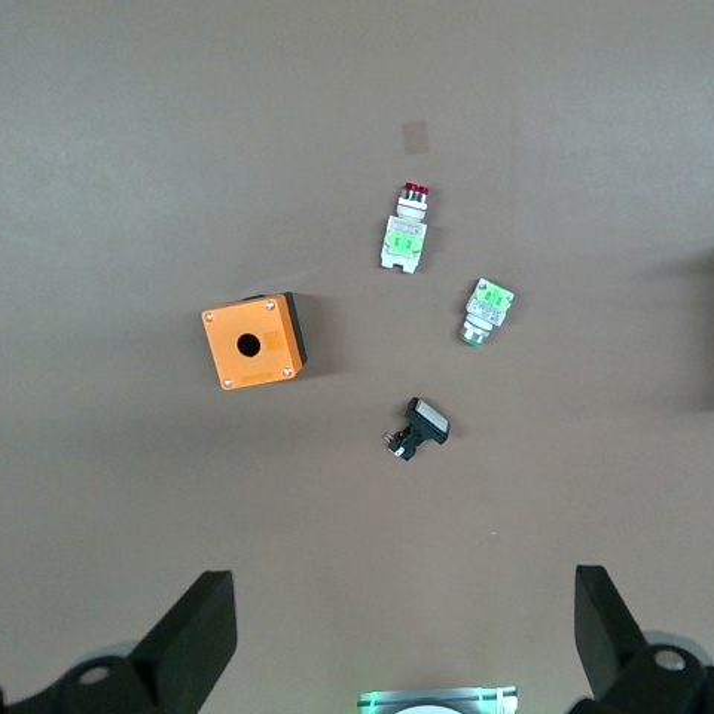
left or right from the gripper to the button at (405, 240): left
end effector advance needed to reach the button at (405, 240) (inches): 15.9
